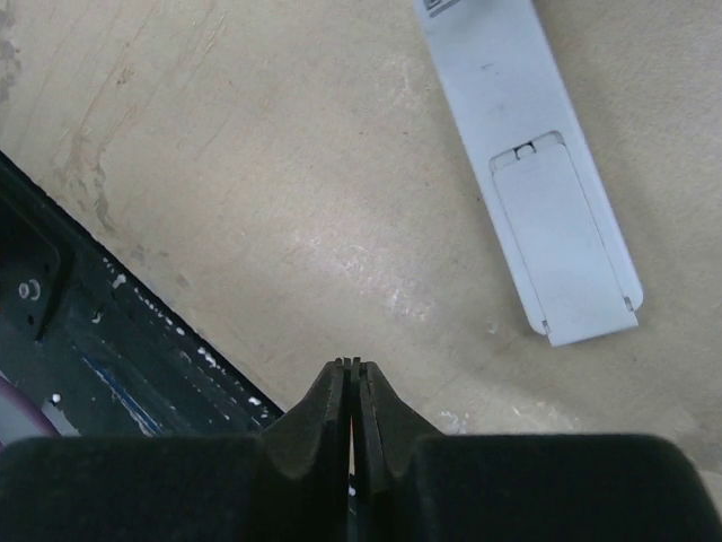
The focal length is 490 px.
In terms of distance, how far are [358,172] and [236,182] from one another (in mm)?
66

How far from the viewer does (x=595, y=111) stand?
0.17 m

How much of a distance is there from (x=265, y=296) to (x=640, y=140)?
167 millimetres

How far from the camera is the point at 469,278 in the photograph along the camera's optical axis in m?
0.19

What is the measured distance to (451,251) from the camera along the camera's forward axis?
0.635ft

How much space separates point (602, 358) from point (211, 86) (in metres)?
0.21

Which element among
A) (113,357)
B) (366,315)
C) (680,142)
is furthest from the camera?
(113,357)

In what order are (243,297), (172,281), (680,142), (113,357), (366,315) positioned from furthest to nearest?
(113,357)
(172,281)
(243,297)
(366,315)
(680,142)

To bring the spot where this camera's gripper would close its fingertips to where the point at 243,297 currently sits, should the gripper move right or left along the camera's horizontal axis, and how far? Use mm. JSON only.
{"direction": "left", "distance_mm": 56}

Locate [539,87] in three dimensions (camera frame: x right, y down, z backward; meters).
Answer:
(0.056, -0.058, -0.154)

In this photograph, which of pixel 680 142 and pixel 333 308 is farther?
pixel 333 308

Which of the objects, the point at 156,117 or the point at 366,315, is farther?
the point at 156,117

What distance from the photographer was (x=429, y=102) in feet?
0.63

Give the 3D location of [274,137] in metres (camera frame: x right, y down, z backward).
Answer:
(-0.040, -0.061, -0.226)

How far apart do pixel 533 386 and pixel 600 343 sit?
0.03 m

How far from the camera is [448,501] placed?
3.1 centimetres

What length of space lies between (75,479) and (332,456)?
46 mm

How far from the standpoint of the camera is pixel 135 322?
0.909 ft

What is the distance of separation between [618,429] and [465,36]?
5.75 inches

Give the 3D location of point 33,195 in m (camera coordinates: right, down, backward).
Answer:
(-0.210, -0.048, -0.311)

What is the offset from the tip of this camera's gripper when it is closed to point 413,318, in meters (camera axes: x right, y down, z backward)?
(0.024, -0.008, -0.056)

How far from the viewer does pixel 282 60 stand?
22.0cm

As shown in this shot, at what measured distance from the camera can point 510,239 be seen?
0.16 meters

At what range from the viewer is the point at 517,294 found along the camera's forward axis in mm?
184

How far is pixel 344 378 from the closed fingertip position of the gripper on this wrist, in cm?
2.5

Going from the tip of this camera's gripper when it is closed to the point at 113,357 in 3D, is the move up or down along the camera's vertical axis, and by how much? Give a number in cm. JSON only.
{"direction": "down", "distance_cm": 2.3}

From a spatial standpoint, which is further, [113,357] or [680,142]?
[113,357]
